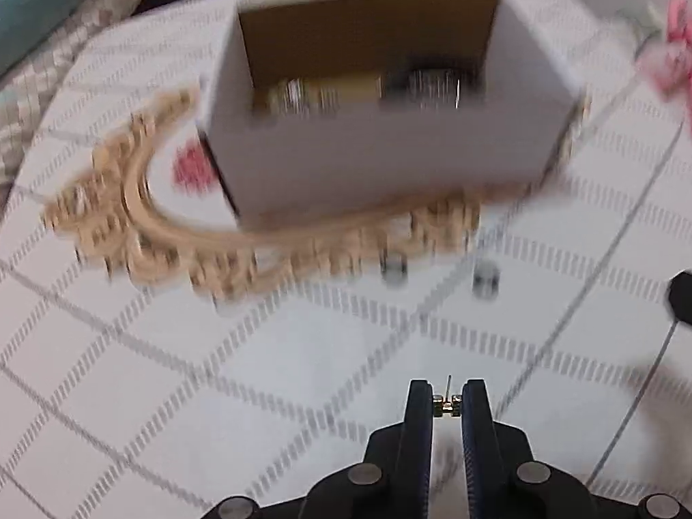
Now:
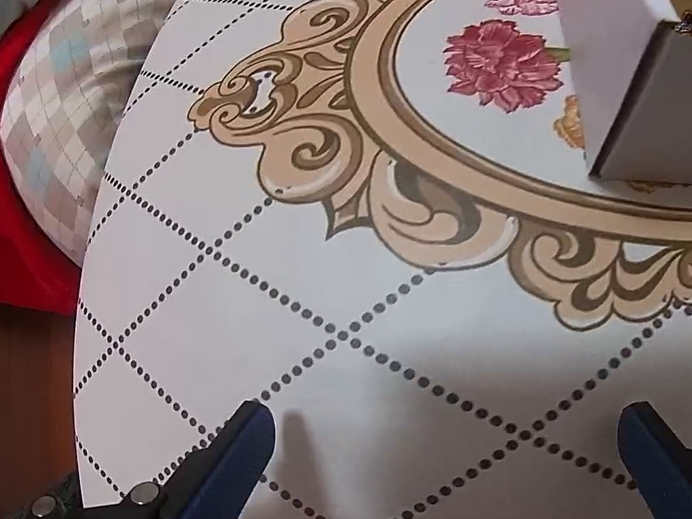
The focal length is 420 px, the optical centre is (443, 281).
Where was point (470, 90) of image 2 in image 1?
[182, 183]
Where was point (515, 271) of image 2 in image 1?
[194, 281]
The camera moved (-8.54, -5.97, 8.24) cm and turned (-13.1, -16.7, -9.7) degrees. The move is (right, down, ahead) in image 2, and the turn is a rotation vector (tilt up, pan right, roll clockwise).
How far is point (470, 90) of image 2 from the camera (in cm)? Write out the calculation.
In image 1: (182, 183)
Lens distortion: too large to triangulate
Depth ~ 14.0 cm
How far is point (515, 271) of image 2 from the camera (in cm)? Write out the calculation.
In image 1: (194, 281)
Lens distortion: too large to triangulate
Depth ~ 12.5 cm
